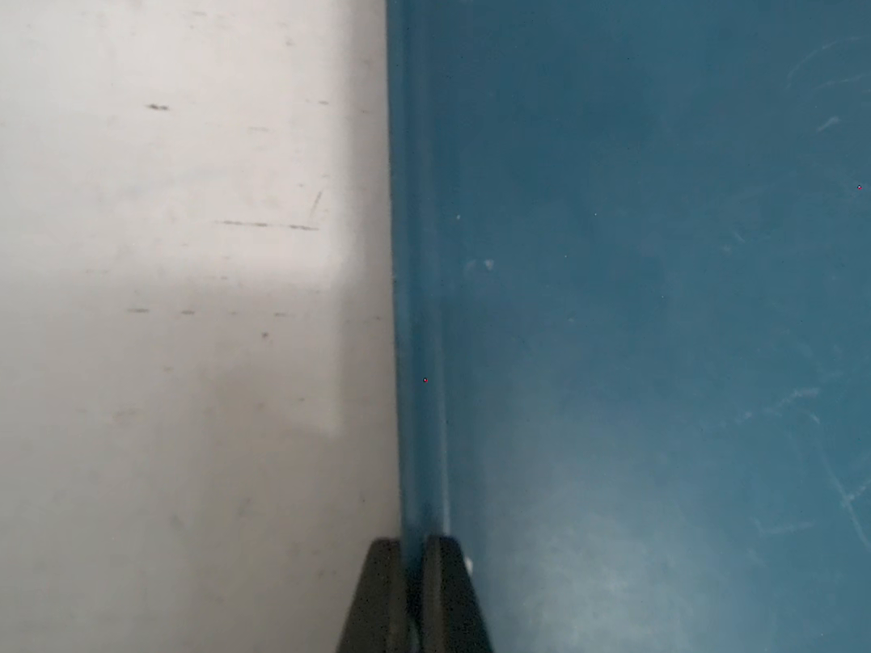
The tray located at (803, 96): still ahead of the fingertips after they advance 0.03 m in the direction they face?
Yes

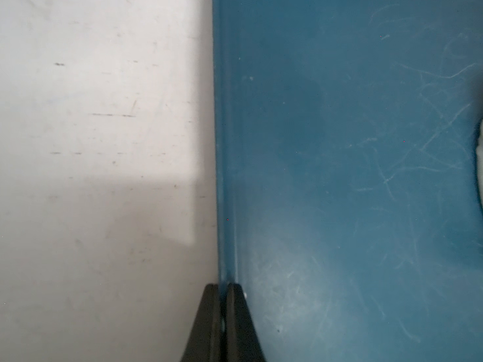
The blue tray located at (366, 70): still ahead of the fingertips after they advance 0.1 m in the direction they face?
No

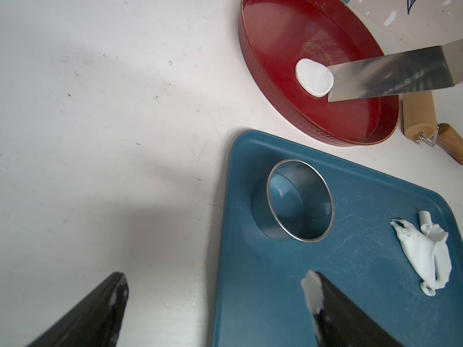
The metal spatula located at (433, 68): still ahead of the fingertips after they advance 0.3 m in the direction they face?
No

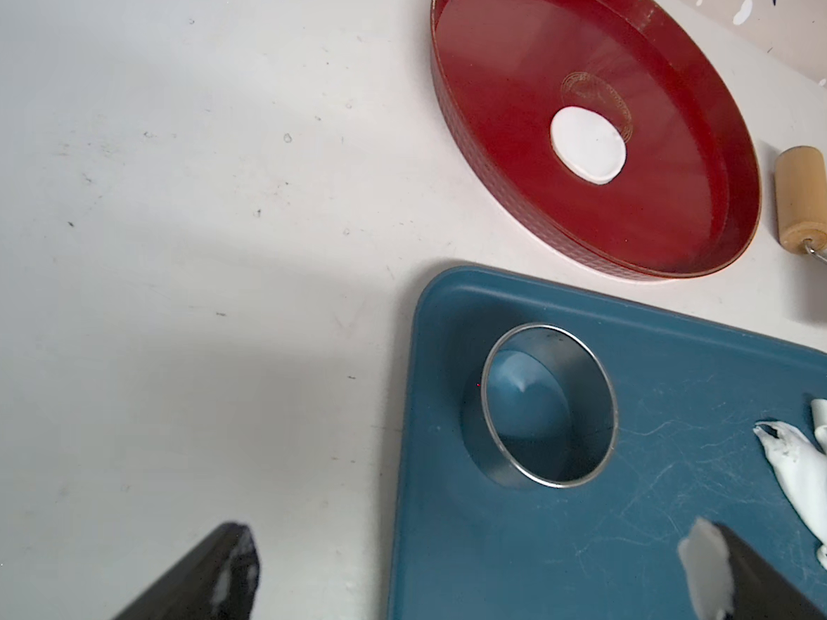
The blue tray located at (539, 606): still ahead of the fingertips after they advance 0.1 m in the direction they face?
No

